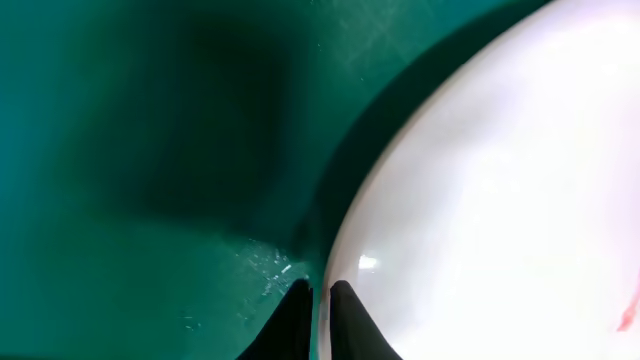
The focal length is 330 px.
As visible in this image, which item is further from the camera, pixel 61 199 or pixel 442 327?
pixel 442 327

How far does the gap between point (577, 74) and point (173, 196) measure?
4.99 inches

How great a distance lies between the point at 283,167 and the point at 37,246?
0.250 feet

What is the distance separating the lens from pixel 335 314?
7.8cm

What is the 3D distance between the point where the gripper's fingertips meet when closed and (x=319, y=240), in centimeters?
1.7

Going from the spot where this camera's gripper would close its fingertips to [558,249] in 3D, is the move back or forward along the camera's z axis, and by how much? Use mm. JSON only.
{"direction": "forward", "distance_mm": 28}

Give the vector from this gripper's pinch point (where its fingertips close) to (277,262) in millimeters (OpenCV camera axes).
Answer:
(-13, -7, 11)

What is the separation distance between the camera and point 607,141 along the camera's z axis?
0.358ft

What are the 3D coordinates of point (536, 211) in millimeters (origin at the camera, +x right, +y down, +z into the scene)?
(77, 11, 115)

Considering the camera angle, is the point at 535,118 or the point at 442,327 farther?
the point at 442,327

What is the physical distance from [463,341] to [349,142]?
9.8 cm

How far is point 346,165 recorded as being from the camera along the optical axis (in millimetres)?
97

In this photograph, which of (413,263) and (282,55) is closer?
(282,55)

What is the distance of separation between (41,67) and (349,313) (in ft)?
0.307

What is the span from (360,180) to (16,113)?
9.2cm

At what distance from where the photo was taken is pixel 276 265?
0.107 meters

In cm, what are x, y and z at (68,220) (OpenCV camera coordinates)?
(-7.3, 1.1, 9.3)

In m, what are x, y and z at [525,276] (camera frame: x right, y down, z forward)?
(0.079, 0.037, 0.125)

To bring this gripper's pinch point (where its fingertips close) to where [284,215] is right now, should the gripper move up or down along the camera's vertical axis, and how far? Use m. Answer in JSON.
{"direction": "up", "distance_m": 0.023}

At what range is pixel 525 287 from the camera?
0.417 feet

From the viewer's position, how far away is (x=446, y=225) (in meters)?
0.110

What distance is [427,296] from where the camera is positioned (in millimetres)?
120

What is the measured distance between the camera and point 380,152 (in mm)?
97

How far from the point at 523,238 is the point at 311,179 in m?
0.083

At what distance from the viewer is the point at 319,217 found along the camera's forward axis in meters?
0.102
